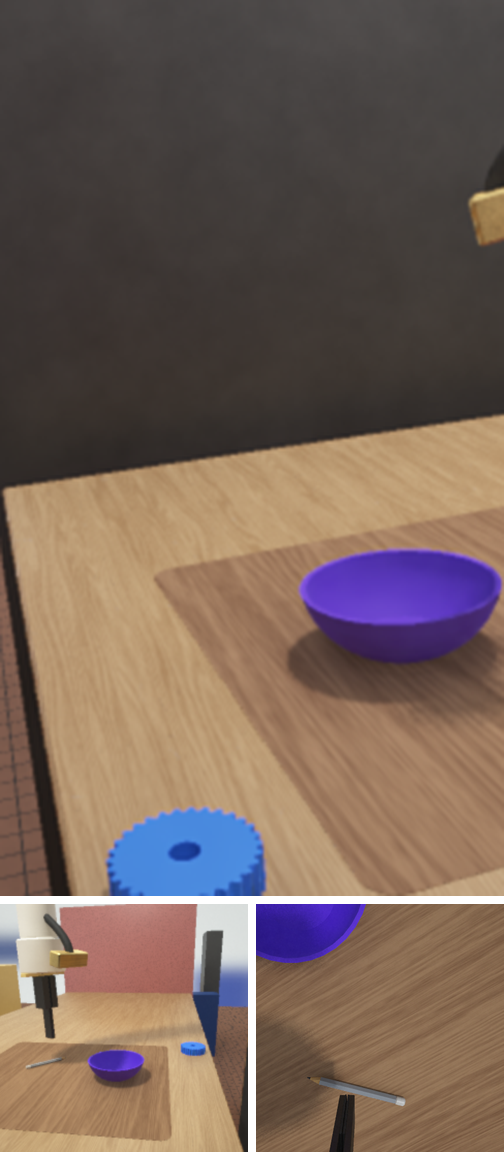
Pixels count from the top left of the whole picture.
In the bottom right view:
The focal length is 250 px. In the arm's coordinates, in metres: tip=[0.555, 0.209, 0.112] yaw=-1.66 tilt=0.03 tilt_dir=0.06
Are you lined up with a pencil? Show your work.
Pencil: pixel (359, 1090)
Going straight down, the gripper lands at: (352, 1072)
Error right in the picture ≈ 0.006 m
Error up in the picture ≈ -0.013 m
Picture right, in the arm's axes = (cos(yaw), sin(yaw)) = (cos(-1.66), sin(-1.66)) = (-0.089, -0.996)
Picture up, in the arm's axes = (-sin(yaw), cos(yaw)) = (0.996, -0.089)
Move = error right · picture right + error up · picture up = 0.006 · (-0.089, -0.996) + (-0.013) · (0.996, -0.089) = (-0.013, -0.005) m
Goal = tip + move = (0.555, 0.209) + (-0.013, -0.005) = (0.542, 0.204) m
Length of the move = √((-0.013)² + (-0.005)²) = 0.014 m
Lined up (within 0.02 m)? 0.014 < 0.02, so yes
